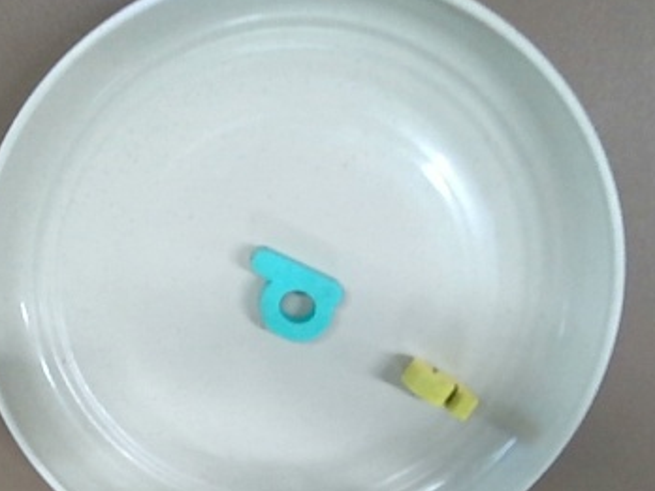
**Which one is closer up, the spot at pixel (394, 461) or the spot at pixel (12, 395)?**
spot at pixel (12, 395)

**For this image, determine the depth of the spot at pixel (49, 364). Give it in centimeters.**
22.8

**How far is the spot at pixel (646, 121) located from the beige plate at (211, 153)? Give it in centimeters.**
13.9

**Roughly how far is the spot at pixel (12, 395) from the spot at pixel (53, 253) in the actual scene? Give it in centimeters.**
4.8

